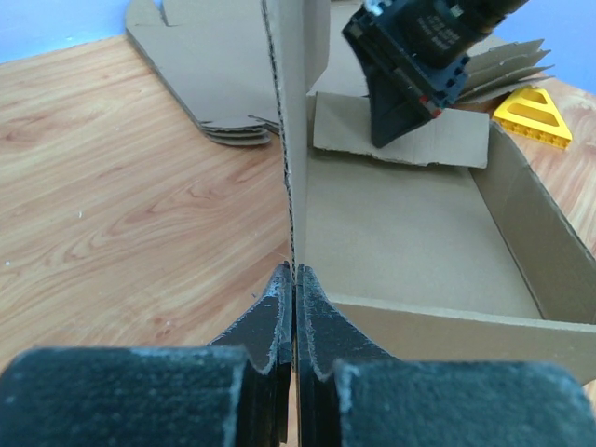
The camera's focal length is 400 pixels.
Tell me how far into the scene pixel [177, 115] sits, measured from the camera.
17.9 in
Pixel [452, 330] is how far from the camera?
8.5 in
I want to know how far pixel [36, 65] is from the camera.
19.4 in
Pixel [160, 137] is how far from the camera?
16.6 in
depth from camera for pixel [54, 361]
1.3 in
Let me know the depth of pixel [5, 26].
18.9 in
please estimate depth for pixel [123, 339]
10.6 in
